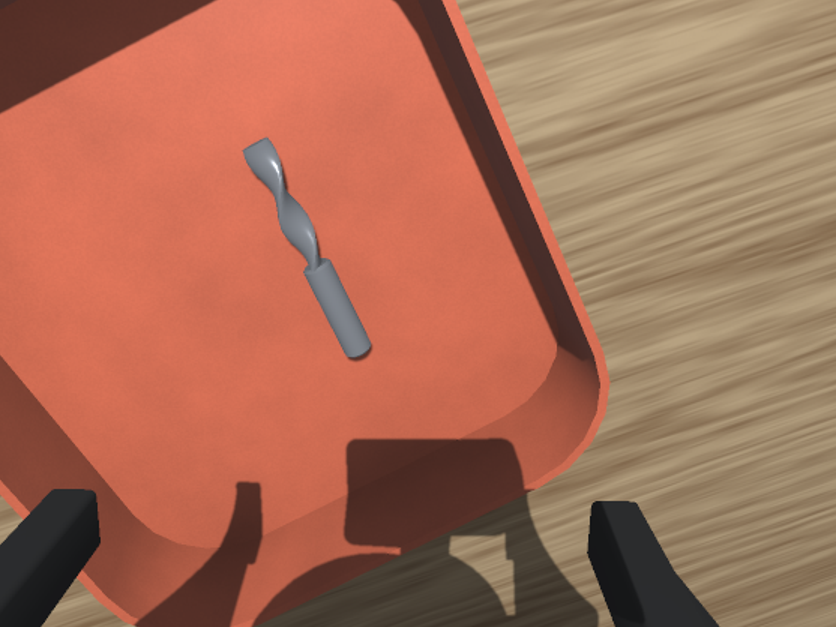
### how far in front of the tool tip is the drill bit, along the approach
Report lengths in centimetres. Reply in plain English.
Moving straight along its axis, the tool tip reaches the level of the drill bit after 10.9 cm.

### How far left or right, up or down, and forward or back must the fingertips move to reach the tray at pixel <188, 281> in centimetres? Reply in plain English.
Your fingertips get to the tray if you move the hand 5.9 cm to the left, 1.2 cm up and 11.3 cm forward.

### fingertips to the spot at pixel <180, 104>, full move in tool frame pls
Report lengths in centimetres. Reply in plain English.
Your fingertips get to the spot at pixel <180, 104> if you move the hand 5.5 cm to the left, 6.5 cm up and 10.6 cm forward.

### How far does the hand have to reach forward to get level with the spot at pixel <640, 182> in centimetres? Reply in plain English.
Counting only the direction the gripper points, the spot at pixel <640, 182> is ahead of the jaw tips by 13.4 cm.

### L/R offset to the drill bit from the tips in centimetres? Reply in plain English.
The lateral offset of the drill bit from the gripper fingertips is 2.1 cm to the left.

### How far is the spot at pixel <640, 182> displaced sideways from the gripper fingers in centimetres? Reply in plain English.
Compared with the fingertips, the spot at pixel <640, 182> sits off to the side by 8.6 cm to the right.

